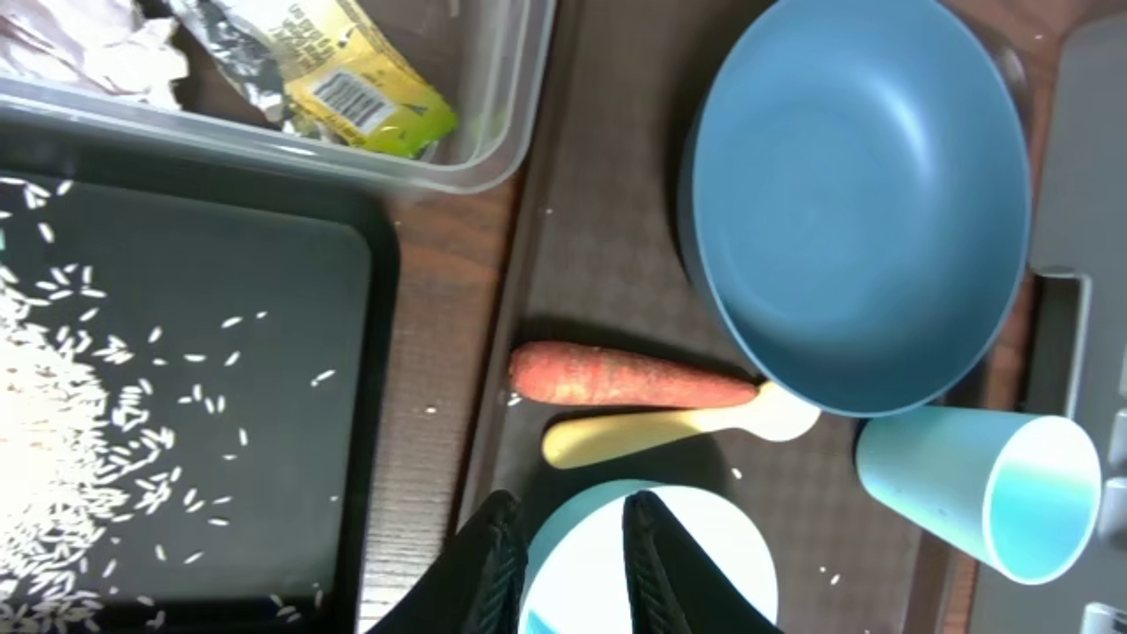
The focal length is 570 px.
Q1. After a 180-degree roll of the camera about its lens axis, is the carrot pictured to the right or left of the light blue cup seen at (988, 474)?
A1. Right

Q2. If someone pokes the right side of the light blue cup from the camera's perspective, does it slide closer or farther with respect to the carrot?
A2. Closer

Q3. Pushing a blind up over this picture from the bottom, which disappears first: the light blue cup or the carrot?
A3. The light blue cup

